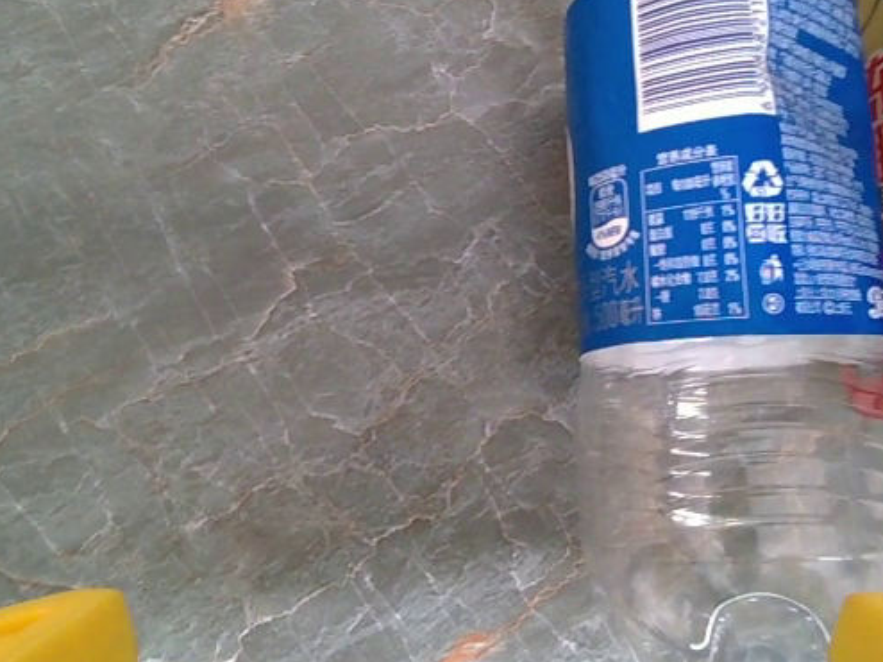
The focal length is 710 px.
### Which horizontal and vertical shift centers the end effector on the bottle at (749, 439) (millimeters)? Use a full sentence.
To point right at the bottle, I need to shift 49 mm right and 4 mm up.

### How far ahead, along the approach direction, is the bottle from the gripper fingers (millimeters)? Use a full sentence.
For the fingertips to be even with the bottle, the arm must advance 41 mm.

